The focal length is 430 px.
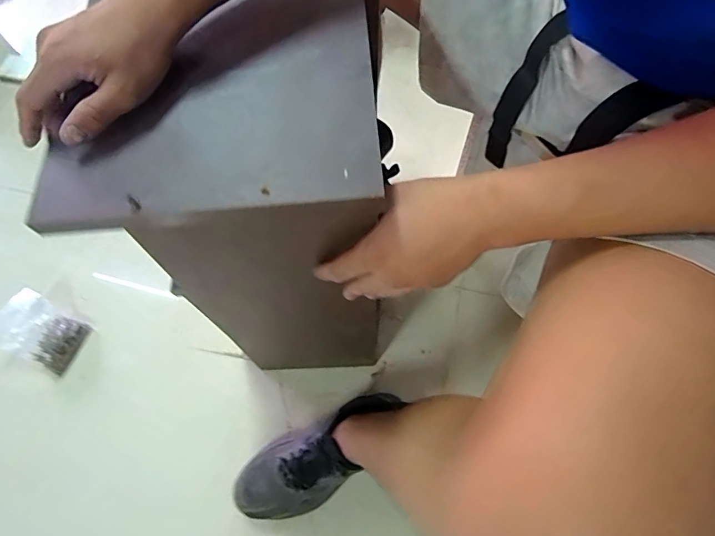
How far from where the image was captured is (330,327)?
0.602m

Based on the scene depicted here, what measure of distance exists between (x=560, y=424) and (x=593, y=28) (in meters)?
0.338

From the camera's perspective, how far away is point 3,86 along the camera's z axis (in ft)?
3.512

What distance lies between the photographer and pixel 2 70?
105.1 cm

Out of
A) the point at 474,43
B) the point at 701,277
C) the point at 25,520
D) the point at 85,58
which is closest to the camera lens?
the point at 701,277

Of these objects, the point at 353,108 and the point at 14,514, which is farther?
the point at 14,514

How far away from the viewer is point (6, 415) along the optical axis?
73.9cm

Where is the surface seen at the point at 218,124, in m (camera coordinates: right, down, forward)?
(-0.109, -0.113, 0.332)

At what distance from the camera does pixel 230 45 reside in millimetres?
373

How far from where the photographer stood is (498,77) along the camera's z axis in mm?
492

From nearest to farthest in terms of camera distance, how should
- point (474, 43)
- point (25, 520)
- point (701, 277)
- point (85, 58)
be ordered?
point (701, 277) → point (85, 58) → point (474, 43) → point (25, 520)

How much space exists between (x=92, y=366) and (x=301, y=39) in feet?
2.393

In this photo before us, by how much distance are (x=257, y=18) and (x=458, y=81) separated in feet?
0.881

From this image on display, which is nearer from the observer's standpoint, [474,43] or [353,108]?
[353,108]

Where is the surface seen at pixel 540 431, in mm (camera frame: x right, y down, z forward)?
(97, 88, 240)

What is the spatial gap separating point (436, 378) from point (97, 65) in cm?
63.4

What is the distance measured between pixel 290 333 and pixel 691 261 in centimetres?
46.6

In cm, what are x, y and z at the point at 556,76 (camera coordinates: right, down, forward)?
(19.3, -18.7, 44.0)

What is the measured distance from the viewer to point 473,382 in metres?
0.720

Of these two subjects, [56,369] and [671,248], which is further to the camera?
[56,369]

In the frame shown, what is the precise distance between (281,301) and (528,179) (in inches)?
14.74

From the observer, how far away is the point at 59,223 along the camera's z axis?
304 mm

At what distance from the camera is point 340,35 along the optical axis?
358 mm
